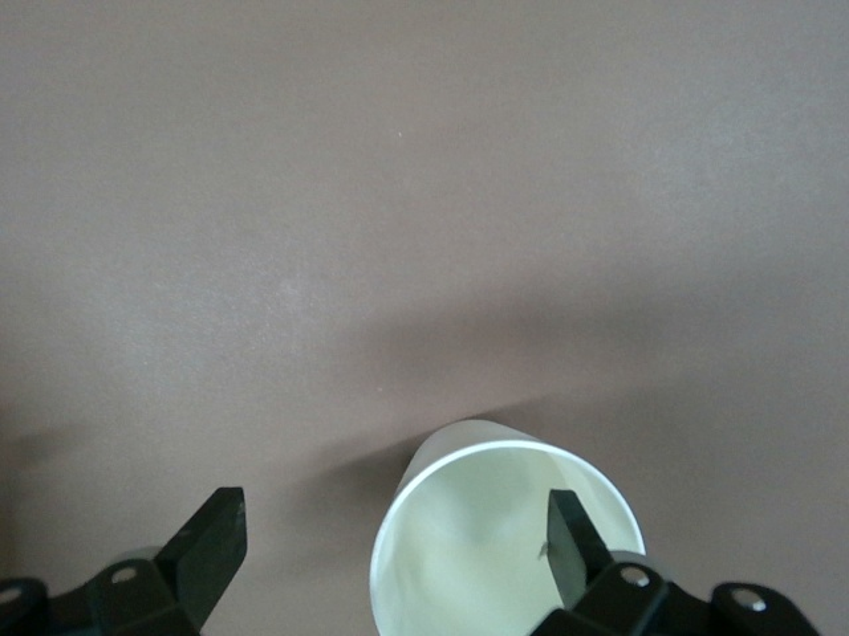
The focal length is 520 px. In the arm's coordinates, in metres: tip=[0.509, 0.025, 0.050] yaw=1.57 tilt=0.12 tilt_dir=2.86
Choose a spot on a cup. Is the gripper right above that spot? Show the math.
Cup: pixel (458, 557)
Going straight down, the gripper lands at: (396, 517)
Error right in the image ~ 0.023 m
Error up in the image ~ -0.033 m
Image right, in the arm's axes = (cos(yaw), sin(yaw)) = (cos(1.57), sin(1.57)) = (0.001, 1.000)
Image up, in the arm's axes = (-sin(yaw), cos(yaw)) = (-1.000, 0.001)
Move = error right * image right + error up * image up = 0.023 * (0.001, 1.000) + (-0.033) * (-1.000, 0.001) = (0.033, 0.023) m
Goal = tip + move = (0.509, 0.025) + (0.033, 0.023) = (0.542, 0.048) m
Length of the move = sqrt(0.033**2 + 0.023**2) = 0.040 m
Lined up (within 0.02 m)? 0.040 >= 0.02, so no
